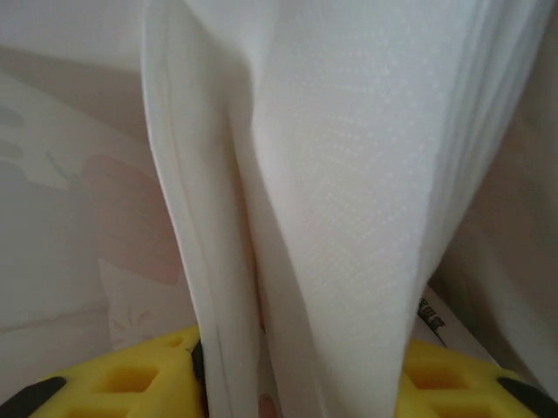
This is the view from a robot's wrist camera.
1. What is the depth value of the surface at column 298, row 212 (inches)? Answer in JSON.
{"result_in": 2.9}
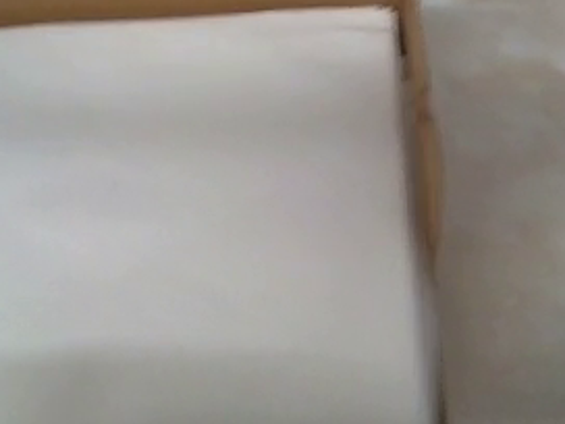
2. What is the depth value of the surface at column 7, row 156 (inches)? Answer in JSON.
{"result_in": 6.7}
